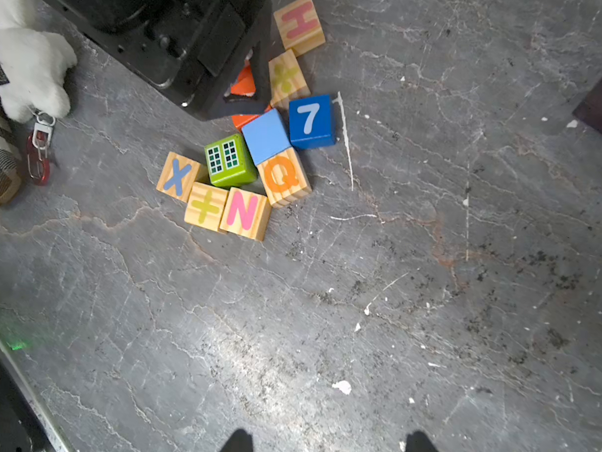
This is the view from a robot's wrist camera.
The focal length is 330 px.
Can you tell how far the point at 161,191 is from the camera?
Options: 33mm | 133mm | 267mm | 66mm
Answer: 267mm
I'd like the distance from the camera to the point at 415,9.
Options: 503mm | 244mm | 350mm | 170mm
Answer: 244mm
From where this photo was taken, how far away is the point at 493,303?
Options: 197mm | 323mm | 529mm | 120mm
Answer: 197mm
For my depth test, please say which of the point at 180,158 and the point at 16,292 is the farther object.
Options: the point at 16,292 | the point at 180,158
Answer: the point at 16,292
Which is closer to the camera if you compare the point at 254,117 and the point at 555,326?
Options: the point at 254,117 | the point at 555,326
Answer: the point at 555,326
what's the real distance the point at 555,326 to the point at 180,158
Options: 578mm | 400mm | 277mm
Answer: 277mm
